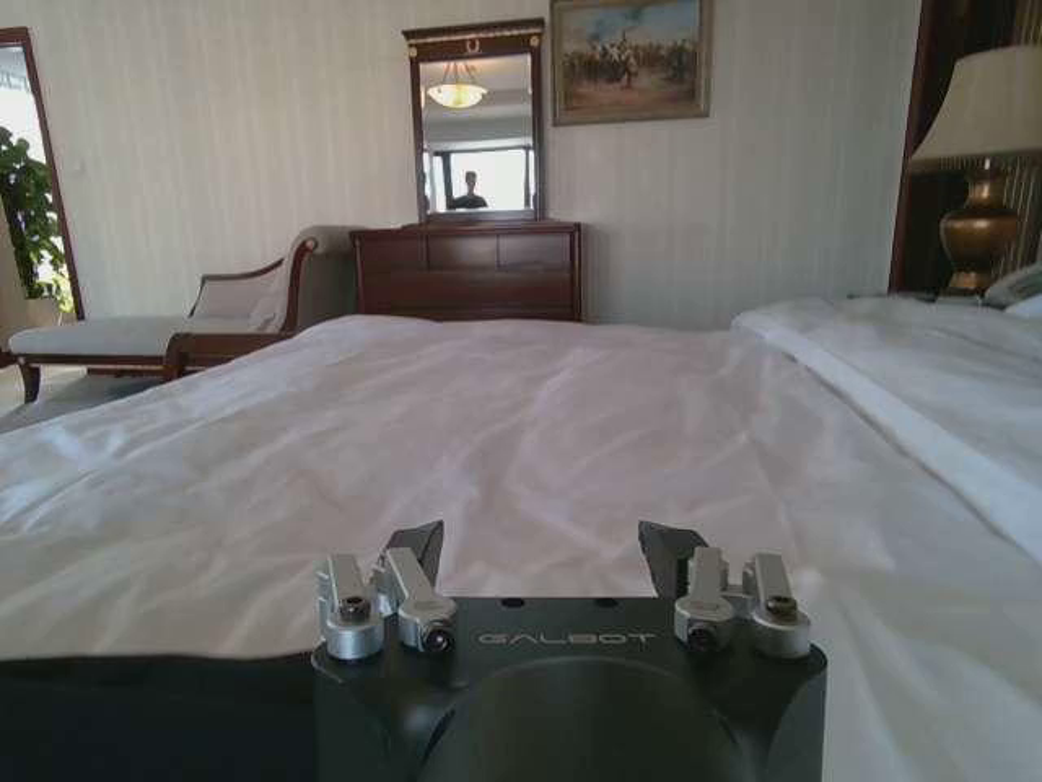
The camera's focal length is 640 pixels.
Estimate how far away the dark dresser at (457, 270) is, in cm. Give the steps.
Real size ~ 110.6 cm
Edge pixels: (359, 270), (580, 270)
Apparent size = 580 - 359 = 221 px
Depth = focal length * real size / apparent size = 640 * 110.6 / 221 = 320.3 cm
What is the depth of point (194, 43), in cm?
353.3
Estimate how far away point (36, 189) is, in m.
4.227
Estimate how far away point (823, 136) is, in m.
3.118
